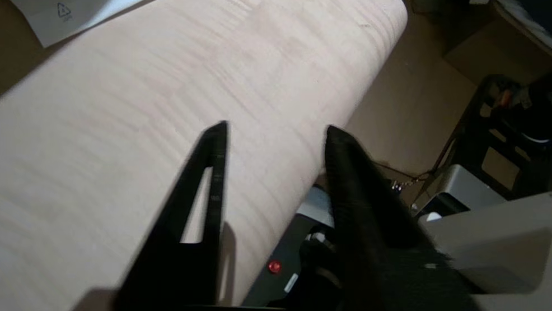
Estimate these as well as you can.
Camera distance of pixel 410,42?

~147.1 cm

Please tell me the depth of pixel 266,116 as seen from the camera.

~29.1 cm

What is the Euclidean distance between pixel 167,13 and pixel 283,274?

~64.0 cm

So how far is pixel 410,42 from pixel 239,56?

~134.7 cm

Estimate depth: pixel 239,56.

~29.9 cm

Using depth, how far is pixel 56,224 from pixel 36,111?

~7.7 cm

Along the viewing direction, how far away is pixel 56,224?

~21.3 cm

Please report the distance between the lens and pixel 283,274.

~79.8 cm

